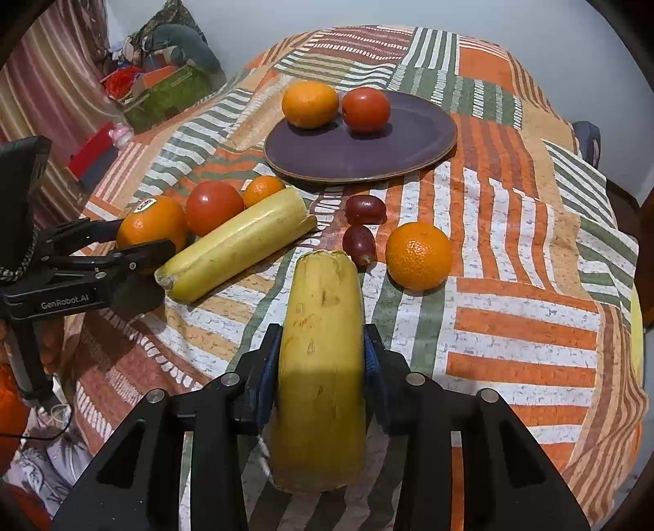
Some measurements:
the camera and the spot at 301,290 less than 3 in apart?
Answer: no
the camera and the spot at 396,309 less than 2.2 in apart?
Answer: no
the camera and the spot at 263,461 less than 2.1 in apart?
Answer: no
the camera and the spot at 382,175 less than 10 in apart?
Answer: yes
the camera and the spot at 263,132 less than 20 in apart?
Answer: yes
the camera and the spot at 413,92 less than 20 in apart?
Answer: yes
